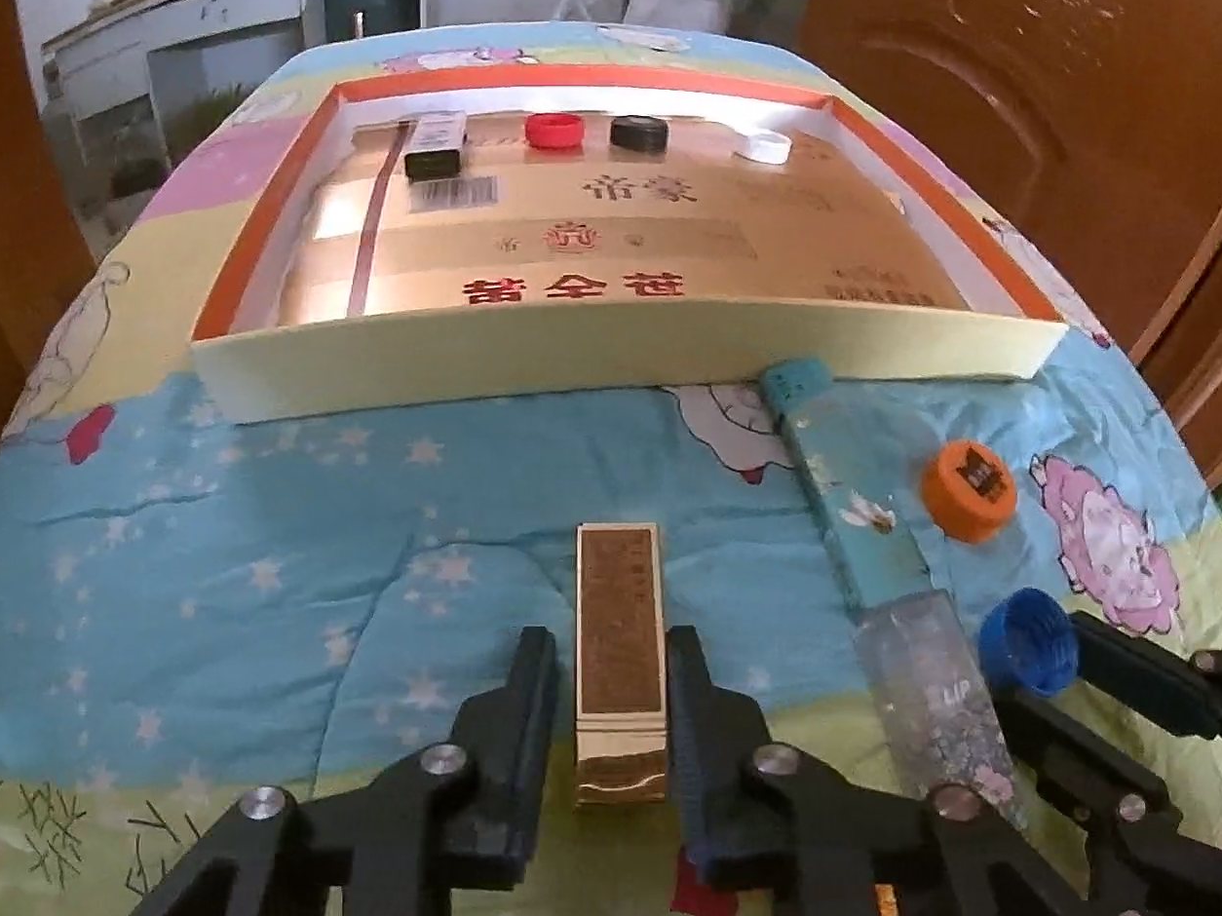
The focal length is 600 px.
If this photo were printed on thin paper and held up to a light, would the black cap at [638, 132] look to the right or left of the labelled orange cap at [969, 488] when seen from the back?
right
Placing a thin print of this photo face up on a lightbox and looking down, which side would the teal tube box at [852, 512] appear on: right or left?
right
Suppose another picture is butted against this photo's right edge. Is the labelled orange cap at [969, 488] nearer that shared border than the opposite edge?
yes
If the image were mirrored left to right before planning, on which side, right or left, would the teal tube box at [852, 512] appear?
left
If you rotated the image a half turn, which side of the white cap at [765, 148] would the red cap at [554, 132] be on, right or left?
right
